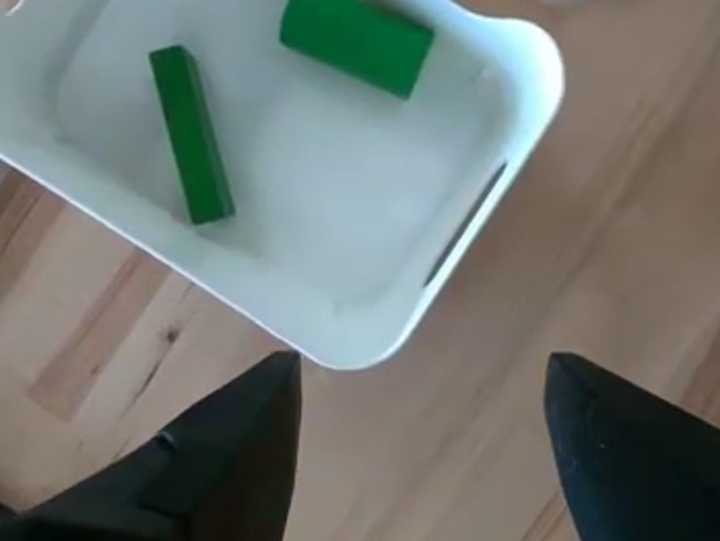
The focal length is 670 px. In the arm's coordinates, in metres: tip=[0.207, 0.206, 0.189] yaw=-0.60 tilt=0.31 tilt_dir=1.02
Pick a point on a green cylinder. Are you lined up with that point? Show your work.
Green cylinder: pixel (353, 36)
Spot straight below the gripper: (410, 311)
Offset right in the picture ≈ -0.022 m
Offset up in the picture ≈ 0.111 m
Picture right, in the arm's axes = (cos(yaw), sin(yaw)) = (cos(-0.60), sin(-0.60)) = (0.825, -0.565)
Picture up, in the arm's axes = (-sin(yaw), cos(yaw)) = (0.565, 0.825)
Move = offset right * picture right + offset up * picture up = -0.022 * (0.825, -0.565) + 0.111 * (0.565, 0.825) = (0.045, 0.104) m
Target = tip + move = (0.207, 0.206) + (0.045, 0.104) = (0.252, 0.310) m
Distance to move = sqrt(0.045^2 + 0.104^2) = 0.113 m
Lined up (within 0.02 m)? 0.113 >= 0.02, so no
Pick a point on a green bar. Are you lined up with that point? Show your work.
Green bar: pixel (190, 137)
Spot straight below the gripper: (410, 311)
Offset right in the picture ≈ -0.091 m
Offset up in the picture ≈ 0.069 m
Picture right, in the arm's axes = (cos(yaw), sin(yaw)) = (cos(-0.60), sin(-0.60)) = (0.825, -0.565)
Picture up, in the arm's axes = (-sin(yaw), cos(yaw)) = (0.565, 0.825)
Move = offset right * picture right + offset up * picture up = -0.091 * (0.825, -0.565) + 0.069 * (0.565, 0.825) = (-0.036, 0.108) m
Target = tip + move = (0.207, 0.206) + (-0.036, 0.108) = (0.171, 0.314) m
Distance to move = sqrt((-0.036)^2 + 0.108^2) = 0.114 m
Lined up (within 0.02 m)? 0.114 >= 0.02, so no
